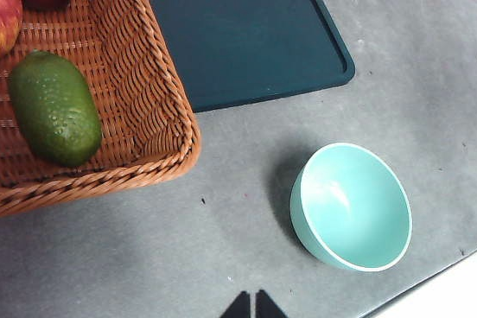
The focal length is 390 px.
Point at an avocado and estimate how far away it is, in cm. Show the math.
Location: (54, 107)
Endpoints: (33, 51), (75, 166)
Apparent size = √((75 − 33)² + (166 − 51)²) = 122 px
True size ≈ 8.2 cm
Depth = focal length × true size / apparent size = 390 × 8.2 / 122 = 26.2 cm
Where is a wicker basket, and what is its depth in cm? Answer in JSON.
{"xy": [156, 104], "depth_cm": 31.0}
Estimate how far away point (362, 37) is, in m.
0.517
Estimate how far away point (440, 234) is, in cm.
46.2
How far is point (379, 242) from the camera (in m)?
0.377
